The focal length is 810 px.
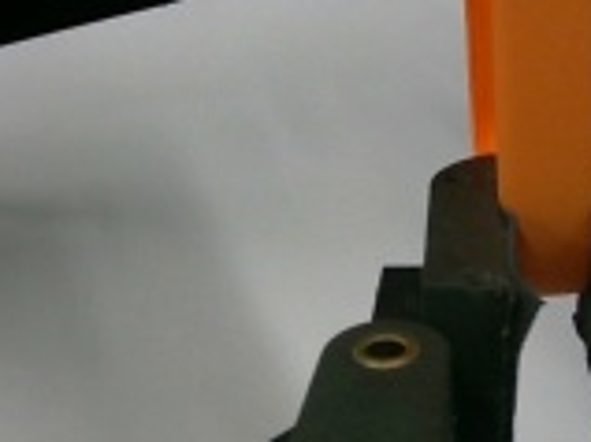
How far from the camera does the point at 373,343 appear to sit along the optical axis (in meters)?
0.073

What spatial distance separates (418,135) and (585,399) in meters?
0.157

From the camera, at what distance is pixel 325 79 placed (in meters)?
0.403

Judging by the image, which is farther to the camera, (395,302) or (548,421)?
(548,421)

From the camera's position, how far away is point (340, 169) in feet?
1.103

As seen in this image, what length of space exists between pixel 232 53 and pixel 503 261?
383mm

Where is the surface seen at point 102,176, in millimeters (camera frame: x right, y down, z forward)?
(-80, -20, 371)

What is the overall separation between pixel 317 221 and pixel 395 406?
248 mm

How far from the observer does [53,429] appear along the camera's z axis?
26.0cm

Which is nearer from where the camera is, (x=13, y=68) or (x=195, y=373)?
(x=195, y=373)

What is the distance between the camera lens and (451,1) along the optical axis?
447 mm

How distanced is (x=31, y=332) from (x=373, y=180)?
0.431 feet

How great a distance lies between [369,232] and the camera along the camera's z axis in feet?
0.981

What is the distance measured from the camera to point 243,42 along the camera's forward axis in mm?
456

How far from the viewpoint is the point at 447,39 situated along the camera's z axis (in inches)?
16.20

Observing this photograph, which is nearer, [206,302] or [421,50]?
[206,302]

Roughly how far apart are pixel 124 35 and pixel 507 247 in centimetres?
44.6

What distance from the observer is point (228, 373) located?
10.25 inches

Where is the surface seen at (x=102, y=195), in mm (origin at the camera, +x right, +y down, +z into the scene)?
(-77, -11, 360)

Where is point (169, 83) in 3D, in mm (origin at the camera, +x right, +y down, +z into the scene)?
(-62, -71, 431)

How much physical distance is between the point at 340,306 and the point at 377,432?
0.209 metres

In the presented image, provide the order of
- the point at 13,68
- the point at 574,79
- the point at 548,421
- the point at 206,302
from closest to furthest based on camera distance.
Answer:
the point at 574,79 → the point at 548,421 → the point at 206,302 → the point at 13,68

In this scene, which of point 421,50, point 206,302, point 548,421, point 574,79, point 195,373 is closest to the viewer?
point 574,79
